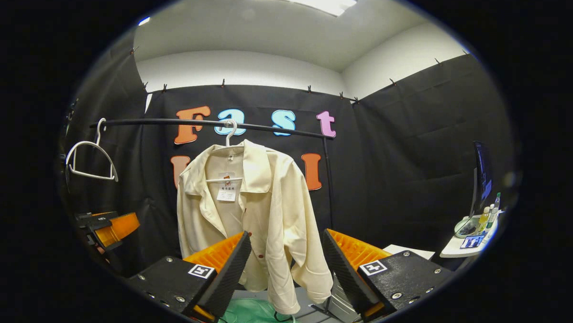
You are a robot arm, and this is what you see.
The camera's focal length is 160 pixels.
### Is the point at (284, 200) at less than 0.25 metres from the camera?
no

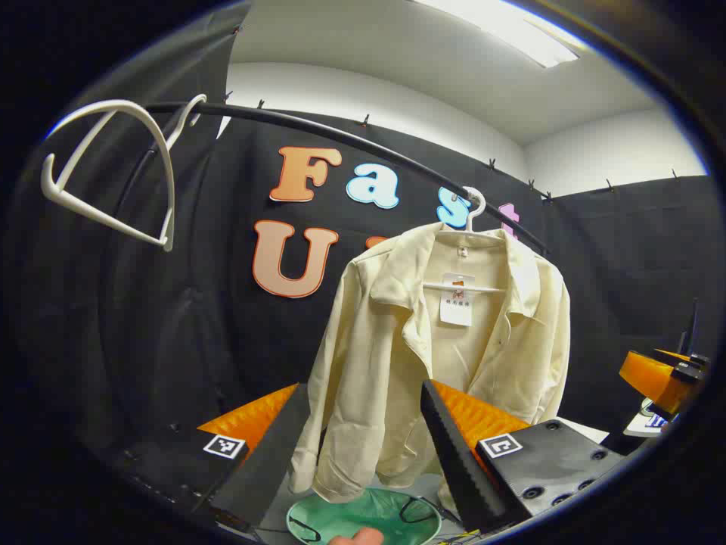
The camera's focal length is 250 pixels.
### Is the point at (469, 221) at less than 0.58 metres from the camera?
yes

